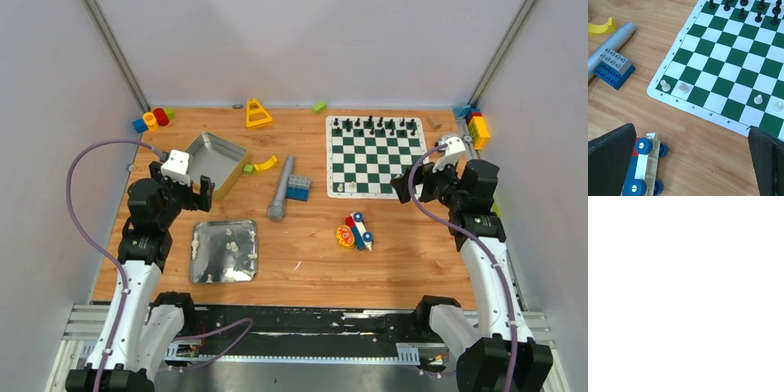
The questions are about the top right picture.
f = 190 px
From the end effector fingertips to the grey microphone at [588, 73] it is 363 mm.
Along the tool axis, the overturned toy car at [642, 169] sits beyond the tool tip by 35 mm.
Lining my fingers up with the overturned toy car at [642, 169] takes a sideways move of 84 mm to the left.
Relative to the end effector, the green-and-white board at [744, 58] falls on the right.
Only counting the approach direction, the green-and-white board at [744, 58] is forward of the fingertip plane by 253 mm.
